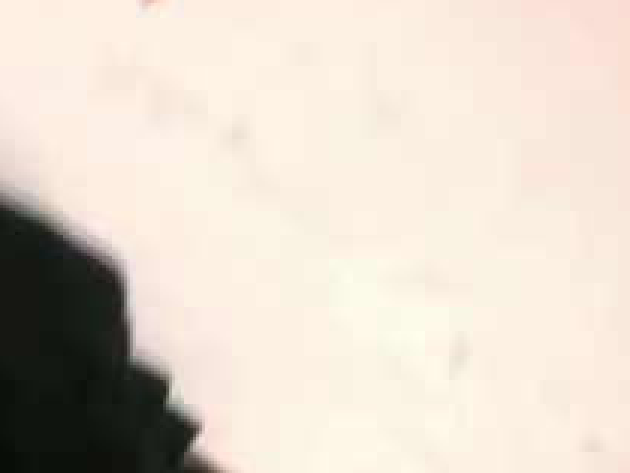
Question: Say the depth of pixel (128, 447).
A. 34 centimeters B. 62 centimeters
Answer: A. 34 centimeters

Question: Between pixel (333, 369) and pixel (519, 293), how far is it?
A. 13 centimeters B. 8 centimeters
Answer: B. 8 centimeters

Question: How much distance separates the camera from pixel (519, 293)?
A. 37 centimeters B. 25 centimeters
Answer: A. 37 centimeters

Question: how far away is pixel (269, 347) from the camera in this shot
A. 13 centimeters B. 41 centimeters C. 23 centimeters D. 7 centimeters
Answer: B. 41 centimeters

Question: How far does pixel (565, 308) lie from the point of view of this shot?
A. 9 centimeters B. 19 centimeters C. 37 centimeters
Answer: C. 37 centimeters

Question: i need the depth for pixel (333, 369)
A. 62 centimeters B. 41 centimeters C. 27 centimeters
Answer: B. 41 centimeters

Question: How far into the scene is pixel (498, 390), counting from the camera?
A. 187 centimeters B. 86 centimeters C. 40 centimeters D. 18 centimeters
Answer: C. 40 centimeters

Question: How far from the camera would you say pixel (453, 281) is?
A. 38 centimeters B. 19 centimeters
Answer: A. 38 centimeters

